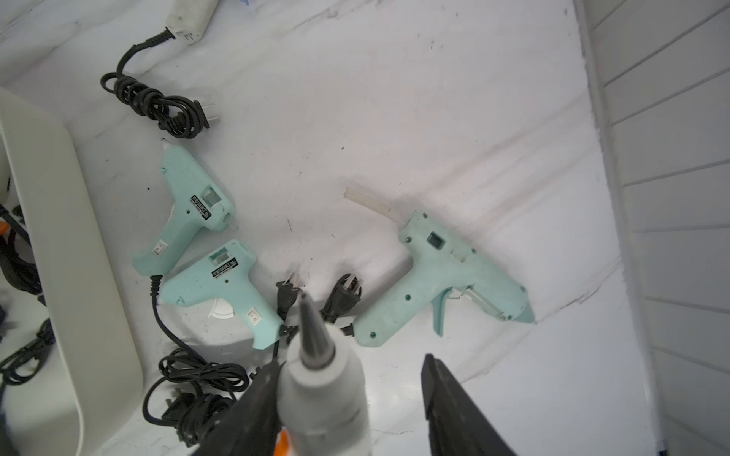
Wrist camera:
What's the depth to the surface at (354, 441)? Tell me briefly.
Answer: The depth is 79 mm.
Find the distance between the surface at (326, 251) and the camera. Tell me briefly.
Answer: It's 290 mm away.
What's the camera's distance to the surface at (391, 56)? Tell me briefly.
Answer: 310 mm, roughly.
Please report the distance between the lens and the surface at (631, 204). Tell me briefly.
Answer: About 301 mm.
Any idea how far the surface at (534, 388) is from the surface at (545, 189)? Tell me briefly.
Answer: Roughly 212 mm in a straight line.
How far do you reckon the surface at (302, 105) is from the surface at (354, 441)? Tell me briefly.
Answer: roughly 306 mm
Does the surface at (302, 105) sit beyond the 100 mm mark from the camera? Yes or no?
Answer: yes
